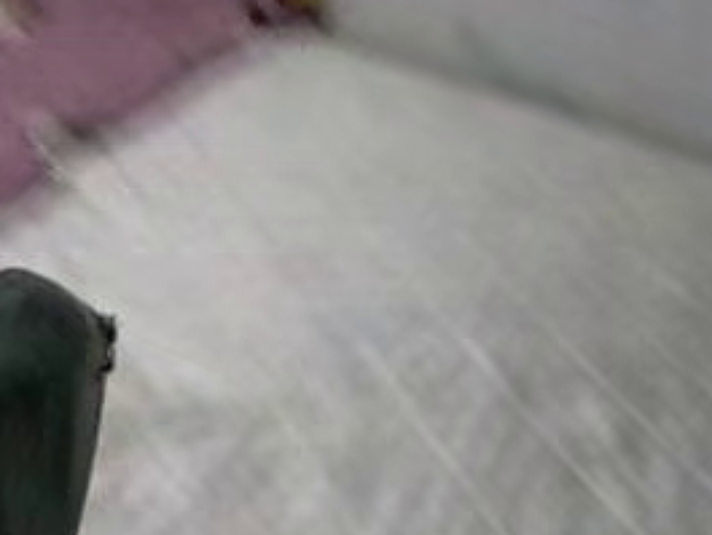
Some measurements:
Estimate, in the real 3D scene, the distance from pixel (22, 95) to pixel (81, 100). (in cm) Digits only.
5.5

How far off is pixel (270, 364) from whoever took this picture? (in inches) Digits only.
31.1

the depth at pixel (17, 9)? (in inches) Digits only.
48.5

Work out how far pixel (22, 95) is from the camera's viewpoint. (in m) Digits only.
1.055

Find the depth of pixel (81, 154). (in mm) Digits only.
1020

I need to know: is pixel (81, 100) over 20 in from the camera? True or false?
True

